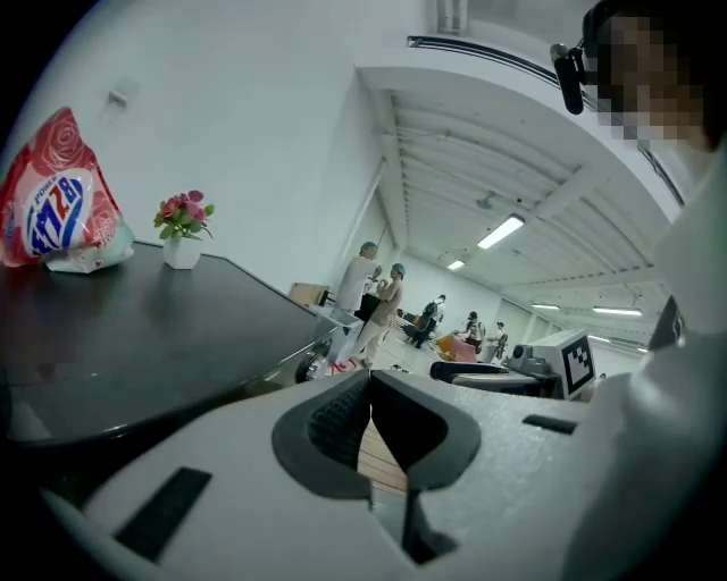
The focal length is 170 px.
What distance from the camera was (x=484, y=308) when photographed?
393.2cm

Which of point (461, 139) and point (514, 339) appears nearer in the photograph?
point (461, 139)

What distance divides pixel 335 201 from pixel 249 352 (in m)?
1.494

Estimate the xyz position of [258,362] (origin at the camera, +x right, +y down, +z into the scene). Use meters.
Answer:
(-0.118, 0.083, 0.160)

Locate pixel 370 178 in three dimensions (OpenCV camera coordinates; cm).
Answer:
(5.3, -126.0, 180.9)

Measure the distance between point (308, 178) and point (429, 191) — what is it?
2.107 meters

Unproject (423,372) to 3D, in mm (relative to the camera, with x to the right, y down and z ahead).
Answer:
(1027, 1570, 2828)

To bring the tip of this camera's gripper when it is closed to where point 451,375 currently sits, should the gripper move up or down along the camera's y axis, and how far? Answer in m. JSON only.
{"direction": "down", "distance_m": 0.065}

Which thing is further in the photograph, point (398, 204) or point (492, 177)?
point (398, 204)

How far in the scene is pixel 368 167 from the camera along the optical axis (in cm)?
164.5

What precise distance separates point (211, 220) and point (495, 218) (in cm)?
319.1

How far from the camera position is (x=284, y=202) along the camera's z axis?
0.926 meters

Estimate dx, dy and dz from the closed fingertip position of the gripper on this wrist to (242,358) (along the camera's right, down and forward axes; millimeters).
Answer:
(-141, 24, 43)

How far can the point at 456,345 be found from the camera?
306.4cm

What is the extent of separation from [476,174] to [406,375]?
2.405 m

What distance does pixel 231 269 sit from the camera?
1.356 ft

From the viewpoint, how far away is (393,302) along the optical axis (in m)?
2.272

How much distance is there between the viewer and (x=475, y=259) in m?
3.729

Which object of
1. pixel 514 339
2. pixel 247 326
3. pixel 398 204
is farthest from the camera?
pixel 514 339

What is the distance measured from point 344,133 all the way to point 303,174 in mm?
538

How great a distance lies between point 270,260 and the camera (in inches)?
40.21

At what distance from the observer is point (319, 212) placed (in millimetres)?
1282

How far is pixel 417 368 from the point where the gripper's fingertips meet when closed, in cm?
330.1

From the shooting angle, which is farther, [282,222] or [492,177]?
[492,177]

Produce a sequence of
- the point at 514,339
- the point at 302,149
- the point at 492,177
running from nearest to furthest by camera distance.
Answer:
the point at 302,149 < the point at 492,177 < the point at 514,339

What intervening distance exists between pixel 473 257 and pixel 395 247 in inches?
79.29

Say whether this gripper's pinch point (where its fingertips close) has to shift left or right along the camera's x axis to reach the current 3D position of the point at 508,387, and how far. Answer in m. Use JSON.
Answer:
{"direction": "right", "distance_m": 0.127}
